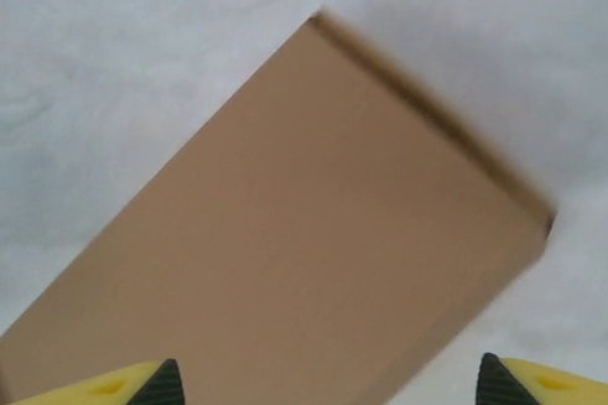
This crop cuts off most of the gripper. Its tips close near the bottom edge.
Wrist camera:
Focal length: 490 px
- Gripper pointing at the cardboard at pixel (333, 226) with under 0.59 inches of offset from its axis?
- no
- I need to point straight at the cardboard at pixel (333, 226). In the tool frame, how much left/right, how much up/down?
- right: 0.4 centimetres, down: 3.7 centimetres
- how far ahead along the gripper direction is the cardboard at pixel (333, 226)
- 12.9 centimetres
